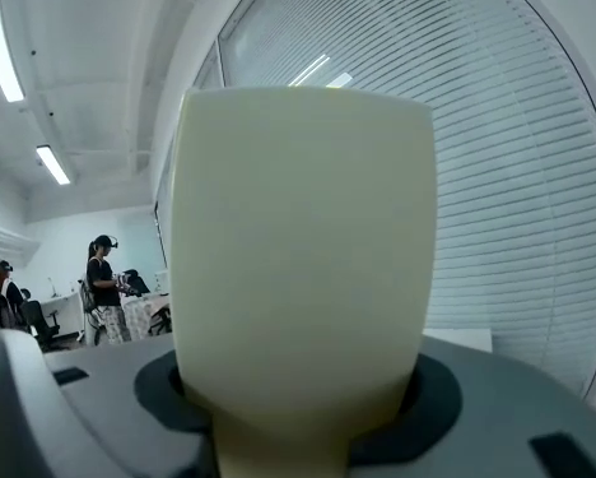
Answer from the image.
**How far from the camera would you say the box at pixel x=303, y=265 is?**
Depth: 0.05 metres.

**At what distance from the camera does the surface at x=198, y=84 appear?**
Looks like 1.18 metres.

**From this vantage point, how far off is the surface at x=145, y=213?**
The depth is 3.53 metres.

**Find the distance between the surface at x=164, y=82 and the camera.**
Approximately 1.97 metres.

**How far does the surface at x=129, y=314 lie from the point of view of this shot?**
Maybe 1.54 metres.

